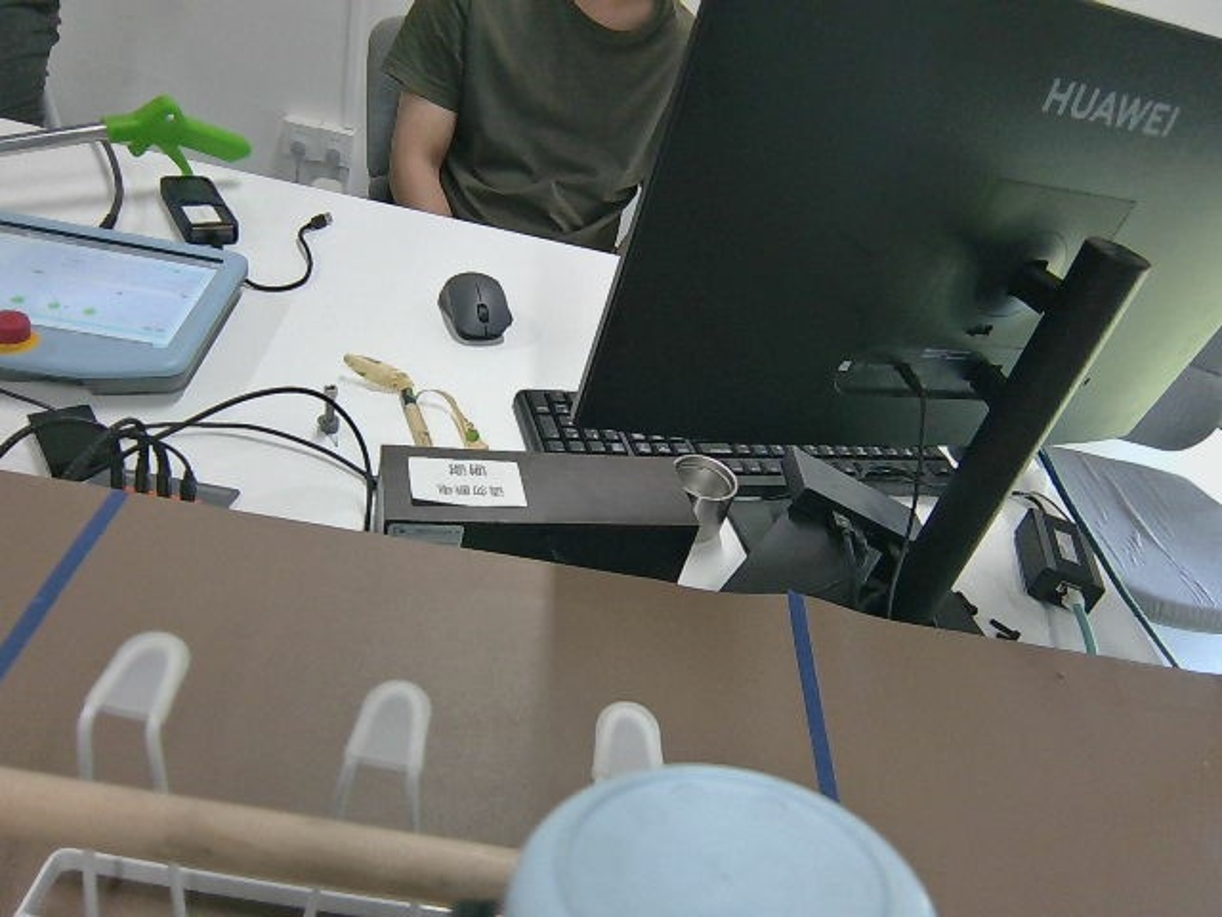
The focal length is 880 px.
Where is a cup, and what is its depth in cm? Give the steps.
Position in the image: (707, 478)
Opposite edges: (700, 455), (720, 526)
Size in the image = sqrt((720 - 700)^2 + (526 - 455)^2) = 74 px
Physical size ≈ 6.3 cm
Distance = focal length * physical size / size in the image = 880 * 6.3 / 74 = 74.9 cm
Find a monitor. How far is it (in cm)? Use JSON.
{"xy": [867, 167], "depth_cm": 50.2}
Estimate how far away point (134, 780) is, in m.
0.369
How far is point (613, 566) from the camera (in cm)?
65.4
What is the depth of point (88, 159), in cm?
101.0
